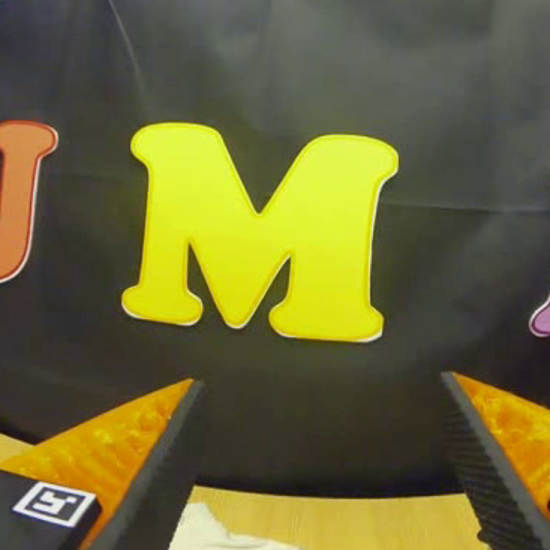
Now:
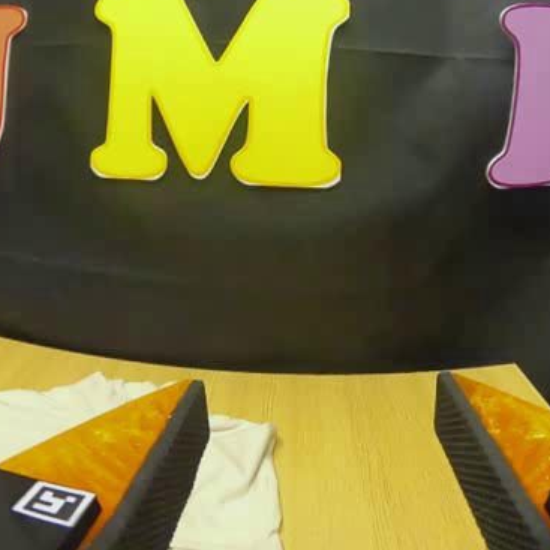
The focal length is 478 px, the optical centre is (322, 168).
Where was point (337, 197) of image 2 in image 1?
[378, 349]
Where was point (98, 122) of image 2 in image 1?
[131, 262]
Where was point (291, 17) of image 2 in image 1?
[338, 171]
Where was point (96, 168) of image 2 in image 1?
[128, 308]
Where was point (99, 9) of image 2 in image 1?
[135, 145]
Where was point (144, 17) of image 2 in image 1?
[183, 159]
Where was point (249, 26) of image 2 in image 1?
[293, 178]
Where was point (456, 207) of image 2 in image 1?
[497, 356]
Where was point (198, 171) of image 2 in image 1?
[235, 321]
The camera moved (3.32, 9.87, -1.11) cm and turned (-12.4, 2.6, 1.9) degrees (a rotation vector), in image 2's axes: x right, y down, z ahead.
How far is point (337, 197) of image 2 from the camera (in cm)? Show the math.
In image 1: (378, 349)
Lens distortion: too large to triangulate
Depth by eye ≈ 70.3 cm
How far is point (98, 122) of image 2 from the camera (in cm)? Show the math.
In image 1: (131, 262)
Lens distortion: too large to triangulate
Depth by eye ≈ 66.6 cm
